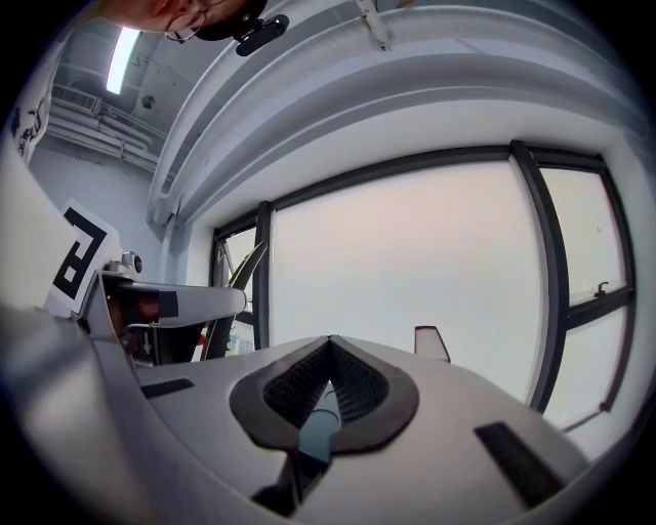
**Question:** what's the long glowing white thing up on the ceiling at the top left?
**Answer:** it's a ceiling light that's switched on.

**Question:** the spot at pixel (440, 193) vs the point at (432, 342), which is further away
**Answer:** spot at pixel (440, 193)

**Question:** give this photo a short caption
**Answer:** fisheye view of a gripper in a room with big windows

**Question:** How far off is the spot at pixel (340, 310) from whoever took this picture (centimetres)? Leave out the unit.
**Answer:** 80.0

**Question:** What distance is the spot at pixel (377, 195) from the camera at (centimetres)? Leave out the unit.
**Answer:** 79.1

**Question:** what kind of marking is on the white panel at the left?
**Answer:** a blocky black pattern, like a square marker tag

